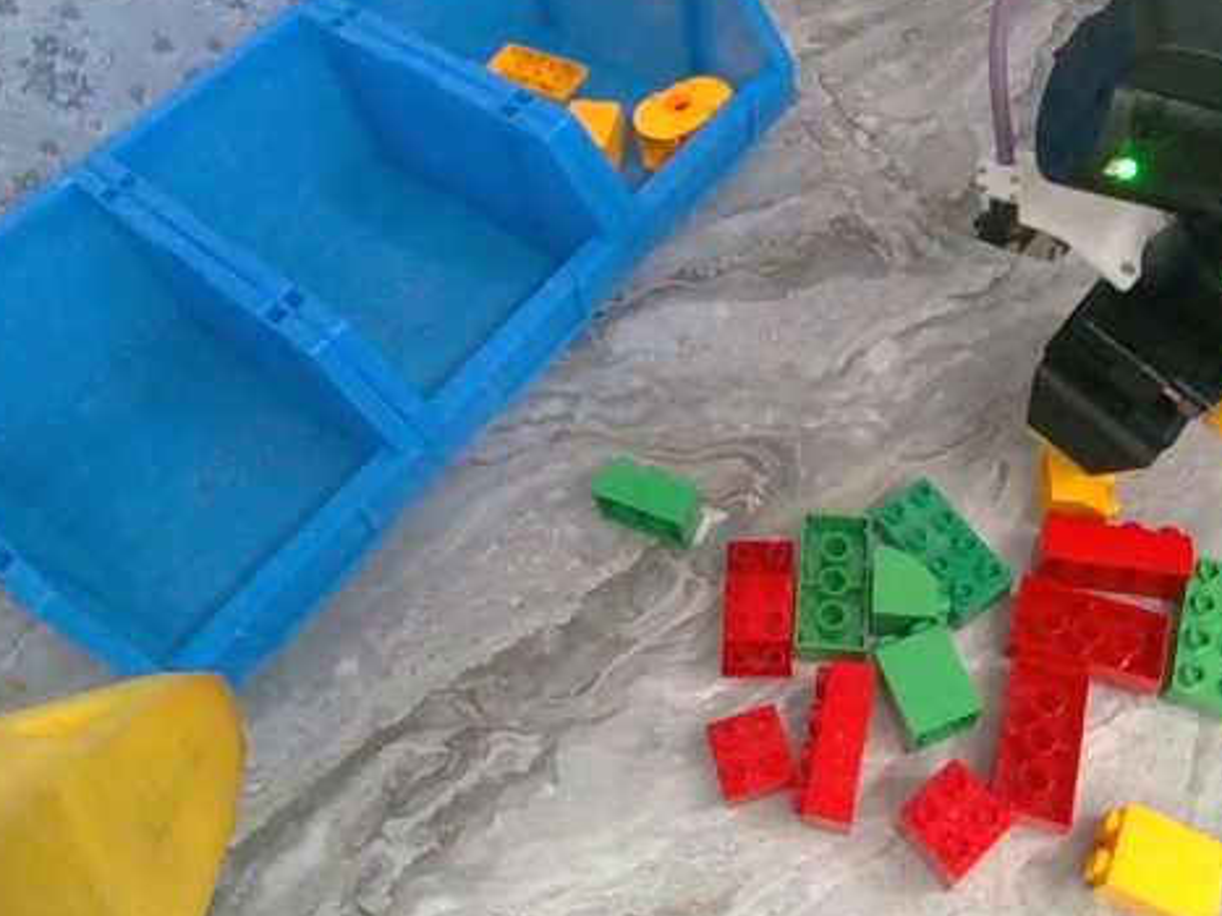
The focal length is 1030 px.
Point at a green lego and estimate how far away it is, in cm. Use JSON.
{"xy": [935, 694], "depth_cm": 42.1}
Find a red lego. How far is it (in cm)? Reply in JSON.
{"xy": [1139, 561], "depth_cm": 44.7}
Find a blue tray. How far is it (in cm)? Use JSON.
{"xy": [184, 380], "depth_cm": 57.6}
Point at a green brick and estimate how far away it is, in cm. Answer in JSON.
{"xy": [1220, 629], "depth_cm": 43.8}
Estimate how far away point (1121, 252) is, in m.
0.406
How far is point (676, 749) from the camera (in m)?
0.447
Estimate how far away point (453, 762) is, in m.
0.452
